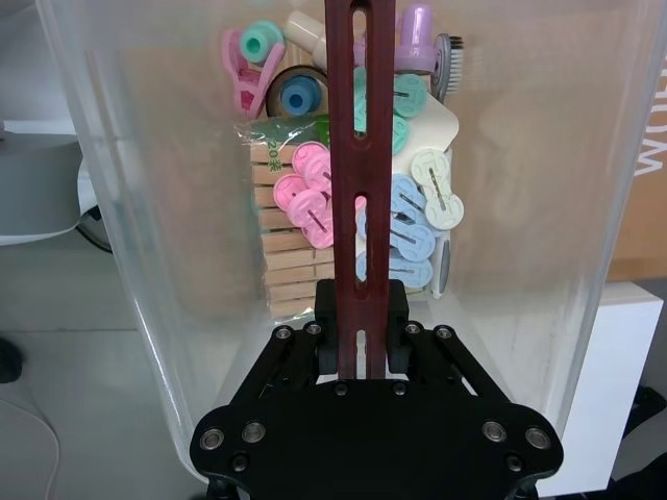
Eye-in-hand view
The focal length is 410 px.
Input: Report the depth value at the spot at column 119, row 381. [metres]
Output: 1.08 metres.
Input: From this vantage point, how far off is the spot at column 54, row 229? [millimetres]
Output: 359 millimetres.
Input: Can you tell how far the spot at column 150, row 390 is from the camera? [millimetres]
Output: 1096 millimetres.
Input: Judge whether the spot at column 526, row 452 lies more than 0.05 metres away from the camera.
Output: Yes.
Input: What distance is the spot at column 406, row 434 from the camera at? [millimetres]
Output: 107 millimetres.
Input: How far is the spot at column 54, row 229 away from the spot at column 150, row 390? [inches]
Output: 34 inches.
